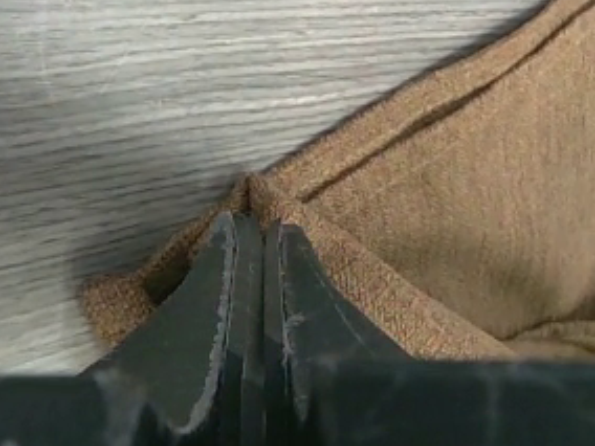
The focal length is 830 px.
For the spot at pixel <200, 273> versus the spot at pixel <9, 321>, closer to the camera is the spot at pixel <200, 273>.
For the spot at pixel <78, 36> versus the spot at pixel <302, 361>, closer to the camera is the spot at pixel <302, 361>.
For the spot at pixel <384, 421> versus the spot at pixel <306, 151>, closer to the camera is the spot at pixel <384, 421>.
